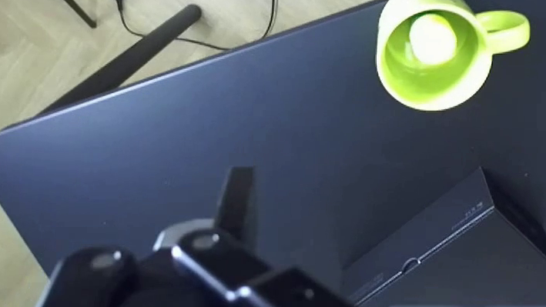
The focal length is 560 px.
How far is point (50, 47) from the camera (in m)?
1.42
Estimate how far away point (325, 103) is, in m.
0.57
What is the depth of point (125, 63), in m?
0.93
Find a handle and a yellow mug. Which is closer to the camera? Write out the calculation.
Handle: at (506, 23), depth: about 47.8 cm
Yellow mug: at (441, 42), depth: about 40.0 cm
Comparison: 40.0 < 47.8
Answer: yellow mug
